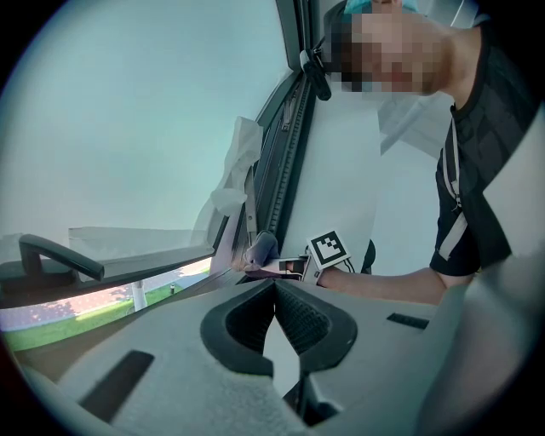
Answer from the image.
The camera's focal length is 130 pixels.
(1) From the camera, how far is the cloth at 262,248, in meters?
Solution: The cloth at 262,248 sits about 0.283 m away.
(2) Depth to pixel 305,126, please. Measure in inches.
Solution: 14.8 in from the camera.
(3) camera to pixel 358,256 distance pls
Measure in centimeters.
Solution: 33.1 cm, roughly.
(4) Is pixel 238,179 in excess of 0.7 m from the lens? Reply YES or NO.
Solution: NO.
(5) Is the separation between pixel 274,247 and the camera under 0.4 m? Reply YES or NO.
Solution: YES.
